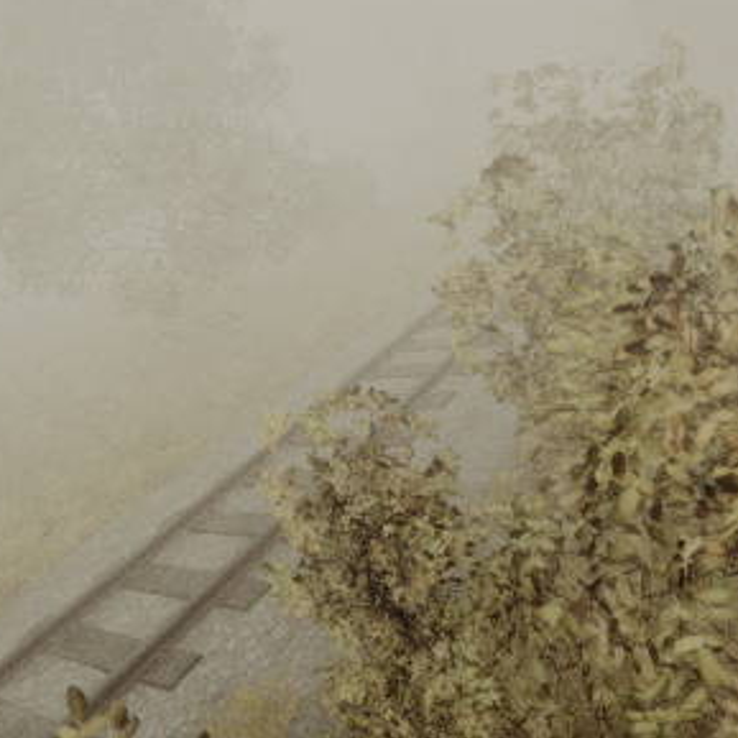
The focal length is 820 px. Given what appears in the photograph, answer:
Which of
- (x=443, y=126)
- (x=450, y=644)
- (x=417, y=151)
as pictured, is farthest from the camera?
(x=443, y=126)

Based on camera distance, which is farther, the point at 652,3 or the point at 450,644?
the point at 652,3

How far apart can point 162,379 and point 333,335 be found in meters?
4.15

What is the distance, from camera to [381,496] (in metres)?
5.46

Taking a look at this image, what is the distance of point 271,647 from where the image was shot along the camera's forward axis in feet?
26.2

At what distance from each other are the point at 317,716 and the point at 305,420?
2945mm

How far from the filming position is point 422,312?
15.9m

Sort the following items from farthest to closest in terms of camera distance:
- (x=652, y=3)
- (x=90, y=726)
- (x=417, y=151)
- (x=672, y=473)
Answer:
(x=417, y=151)
(x=652, y=3)
(x=672, y=473)
(x=90, y=726)

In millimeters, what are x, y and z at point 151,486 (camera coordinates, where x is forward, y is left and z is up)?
(13196, 3445, -1735)

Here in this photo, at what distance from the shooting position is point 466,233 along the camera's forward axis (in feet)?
72.5

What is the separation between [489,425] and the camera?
35.8ft

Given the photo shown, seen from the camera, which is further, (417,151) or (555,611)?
(417,151)

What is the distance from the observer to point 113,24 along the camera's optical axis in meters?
17.1

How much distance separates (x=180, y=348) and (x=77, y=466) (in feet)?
19.8

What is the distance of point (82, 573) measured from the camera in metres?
10.6

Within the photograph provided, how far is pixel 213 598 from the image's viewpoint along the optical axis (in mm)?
8648

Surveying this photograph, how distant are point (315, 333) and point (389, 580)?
12713 millimetres

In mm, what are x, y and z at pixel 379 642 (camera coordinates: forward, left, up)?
(5302, -43, -1586)

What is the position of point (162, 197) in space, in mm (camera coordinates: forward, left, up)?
(18237, 4798, 4014)

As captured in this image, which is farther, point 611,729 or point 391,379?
point 391,379

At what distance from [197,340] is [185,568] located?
36.7ft

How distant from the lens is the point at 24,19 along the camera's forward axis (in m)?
17.8
